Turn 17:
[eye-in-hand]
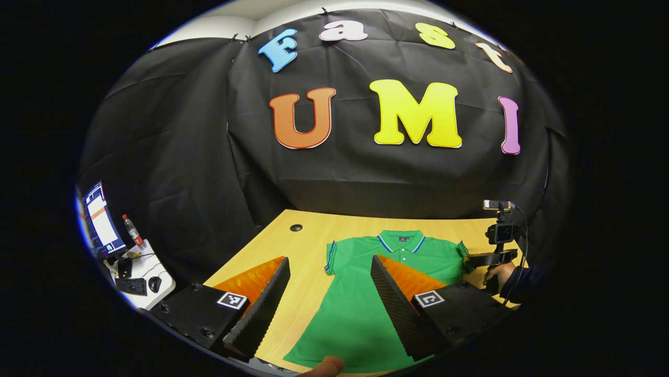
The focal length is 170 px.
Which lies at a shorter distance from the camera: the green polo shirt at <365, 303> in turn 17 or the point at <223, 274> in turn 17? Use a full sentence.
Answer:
Depth-wise, of the green polo shirt at <365, 303> in turn 17 and the point at <223, 274> in turn 17, the nearer is the green polo shirt at <365, 303> in turn 17.
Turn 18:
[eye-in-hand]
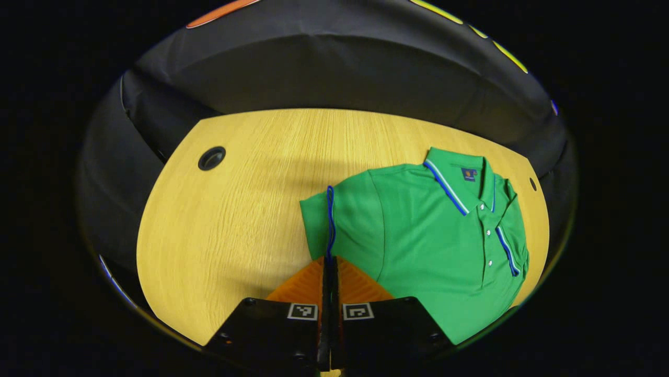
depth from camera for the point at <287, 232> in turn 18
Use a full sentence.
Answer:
The range from the camera to the point at <287, 232> in turn 18 is 0.162 m.
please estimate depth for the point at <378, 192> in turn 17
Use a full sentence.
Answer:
By my estimate, the point at <378, 192> in turn 17 is 0.652 m from the camera.
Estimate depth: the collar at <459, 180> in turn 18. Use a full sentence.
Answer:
The range from the camera to the collar at <459, 180> in turn 18 is 0.197 m.
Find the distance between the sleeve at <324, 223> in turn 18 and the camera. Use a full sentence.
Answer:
Looking through the camera, the sleeve at <324, 223> in turn 18 is about 0.170 m away.
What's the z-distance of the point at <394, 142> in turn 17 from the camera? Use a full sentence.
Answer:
By my estimate, the point at <394, 142> in turn 17 is 0.561 m from the camera.
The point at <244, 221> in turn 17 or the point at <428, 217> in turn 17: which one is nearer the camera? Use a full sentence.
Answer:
Of the point at <244, 221> in turn 17 and the point at <428, 217> in turn 17, the shallower in depth is the point at <428, 217> in turn 17.
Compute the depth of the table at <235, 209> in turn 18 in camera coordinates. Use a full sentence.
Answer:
In camera coordinates, the table at <235, 209> in turn 18 has a depth of 0.174 m.
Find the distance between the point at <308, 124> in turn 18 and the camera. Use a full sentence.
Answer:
Measured from the camera, the point at <308, 124> in turn 18 is 0.261 m away.
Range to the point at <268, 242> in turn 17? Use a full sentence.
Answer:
From where the picture was taken, the point at <268, 242> in turn 17 is about 0.565 m away.
